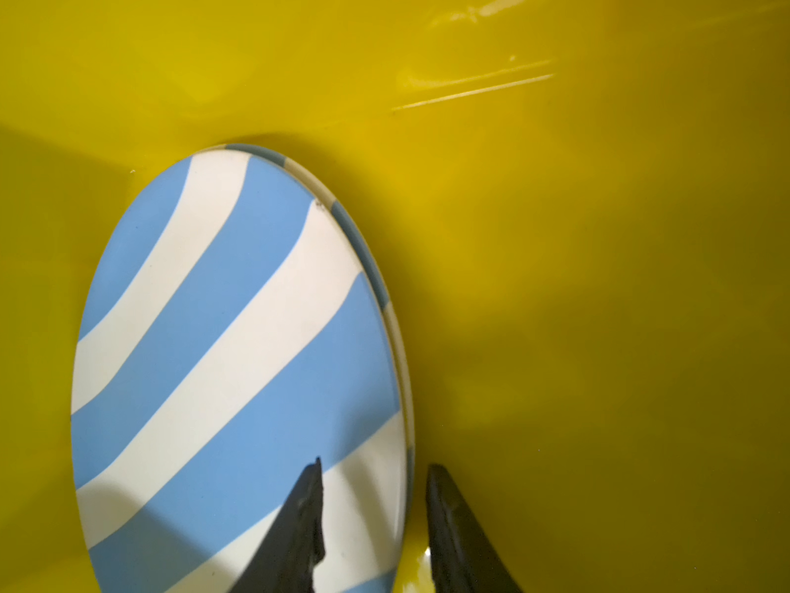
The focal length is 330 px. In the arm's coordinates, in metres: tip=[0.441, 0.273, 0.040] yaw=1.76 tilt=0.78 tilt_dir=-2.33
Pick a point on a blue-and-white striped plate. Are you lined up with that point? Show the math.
Blue-and-white striped plate: at (239, 367)
Going straight down, the gripper lands at: (368, 479)
Gap right in the image ≈ -0.062 m
Gap up in the image ≈ 0.027 m
Image right, in the arm's axes = (cos(yaw), sin(yaw)) = (cos(1.76), sin(1.76)) = (-0.188, 0.982)
Image up, in the arm's axes = (-sin(yaw), cos(yaw)) = (-0.982, -0.188)
Move = gap right * image right + gap up * image up = -0.062 * (-0.188, 0.982) + 0.027 * (-0.982, -0.188) = (-0.015, -0.066) m
Goal = tip + move = (0.441, 0.273) + (-0.015, -0.066) = (0.426, 0.207) m
Distance to move = sqrt((-0.015)^2 + (-0.066)^2) = 0.068 m
Lined up (within 0.02 m)? 0.068 >= 0.02, so no
